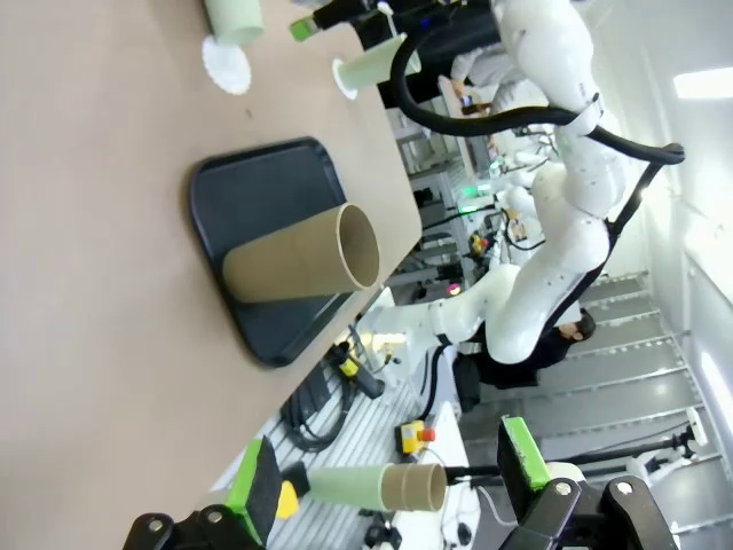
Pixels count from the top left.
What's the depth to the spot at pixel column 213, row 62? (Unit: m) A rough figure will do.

0.43 meters

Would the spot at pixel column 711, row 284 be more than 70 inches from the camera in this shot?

yes

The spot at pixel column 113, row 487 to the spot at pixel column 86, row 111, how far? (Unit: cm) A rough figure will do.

32 centimeters

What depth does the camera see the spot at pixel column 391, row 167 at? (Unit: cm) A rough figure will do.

94 centimeters

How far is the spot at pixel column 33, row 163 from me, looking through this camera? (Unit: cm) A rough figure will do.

23 centimeters

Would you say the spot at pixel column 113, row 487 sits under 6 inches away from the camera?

no

